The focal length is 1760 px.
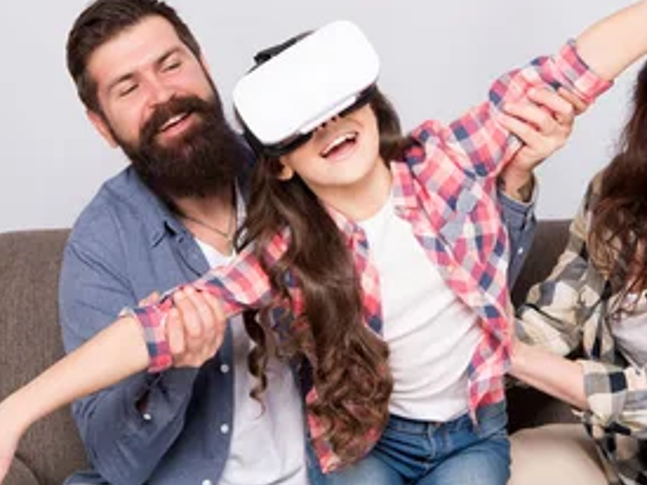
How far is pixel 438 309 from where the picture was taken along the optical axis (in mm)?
2252

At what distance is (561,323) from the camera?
8.19ft

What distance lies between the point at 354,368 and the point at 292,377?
9.6 inches

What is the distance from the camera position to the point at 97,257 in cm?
244

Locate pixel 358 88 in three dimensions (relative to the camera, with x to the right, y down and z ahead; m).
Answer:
(0.04, -0.18, 2.09)

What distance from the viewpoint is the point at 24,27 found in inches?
130

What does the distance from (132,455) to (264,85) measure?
0.56m

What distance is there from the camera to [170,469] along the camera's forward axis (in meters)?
2.38

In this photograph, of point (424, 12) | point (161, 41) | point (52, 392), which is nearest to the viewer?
point (52, 392)

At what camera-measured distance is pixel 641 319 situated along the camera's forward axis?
7.87 ft

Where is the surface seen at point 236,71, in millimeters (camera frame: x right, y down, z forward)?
(-159, -313, 3233)

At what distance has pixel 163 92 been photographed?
8.01ft

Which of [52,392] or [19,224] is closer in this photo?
[52,392]

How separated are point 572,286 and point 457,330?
0.99ft

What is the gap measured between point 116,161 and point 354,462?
1.19 meters

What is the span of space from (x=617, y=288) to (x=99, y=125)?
768 millimetres

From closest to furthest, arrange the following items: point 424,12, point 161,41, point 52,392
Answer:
point 52,392, point 161,41, point 424,12

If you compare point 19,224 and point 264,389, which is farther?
point 19,224

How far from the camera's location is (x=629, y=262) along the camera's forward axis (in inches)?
95.4

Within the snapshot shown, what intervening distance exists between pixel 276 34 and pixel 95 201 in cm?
83

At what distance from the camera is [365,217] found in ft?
7.39

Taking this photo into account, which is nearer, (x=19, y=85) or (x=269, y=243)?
(x=269, y=243)

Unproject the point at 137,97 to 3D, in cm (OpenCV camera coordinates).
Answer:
(-26, -20, 245)
